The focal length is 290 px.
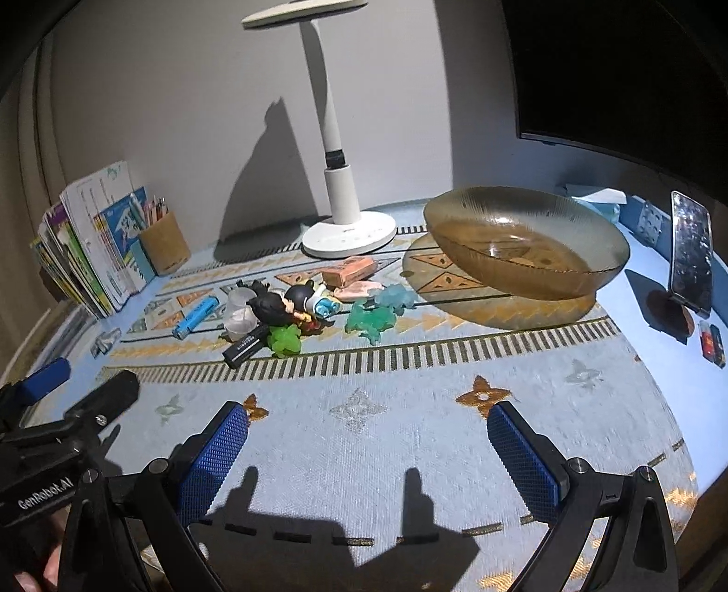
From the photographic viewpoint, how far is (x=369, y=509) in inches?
5.69

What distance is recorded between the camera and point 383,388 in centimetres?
22.4

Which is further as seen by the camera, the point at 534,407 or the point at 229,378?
the point at 229,378

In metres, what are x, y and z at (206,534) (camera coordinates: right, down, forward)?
(-0.116, 0.168, 0.128)

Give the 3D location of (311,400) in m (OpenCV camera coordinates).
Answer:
(-0.044, 0.086, 0.224)

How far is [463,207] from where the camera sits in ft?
1.310

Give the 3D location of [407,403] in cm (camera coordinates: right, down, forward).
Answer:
(3.4, 8.2, 20.8)

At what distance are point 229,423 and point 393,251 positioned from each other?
1.171 feet

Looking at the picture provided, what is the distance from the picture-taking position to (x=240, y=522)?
139mm

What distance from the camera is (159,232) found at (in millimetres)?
484

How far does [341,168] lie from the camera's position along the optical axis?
0.433 meters

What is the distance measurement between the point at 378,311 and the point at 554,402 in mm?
185

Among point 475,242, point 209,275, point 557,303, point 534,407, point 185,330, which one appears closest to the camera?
point 534,407

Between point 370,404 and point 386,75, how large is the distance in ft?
1.663

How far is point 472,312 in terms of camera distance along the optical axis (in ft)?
0.925

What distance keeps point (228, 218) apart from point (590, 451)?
67.9 centimetres

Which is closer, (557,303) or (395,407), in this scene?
(395,407)

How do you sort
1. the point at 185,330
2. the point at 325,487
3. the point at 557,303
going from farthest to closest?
the point at 185,330 > the point at 557,303 > the point at 325,487

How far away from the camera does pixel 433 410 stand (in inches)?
7.84

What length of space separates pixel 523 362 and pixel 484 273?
8.9cm

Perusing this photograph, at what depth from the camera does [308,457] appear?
18.1 centimetres

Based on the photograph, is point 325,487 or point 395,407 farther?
point 395,407

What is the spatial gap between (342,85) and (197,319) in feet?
1.470
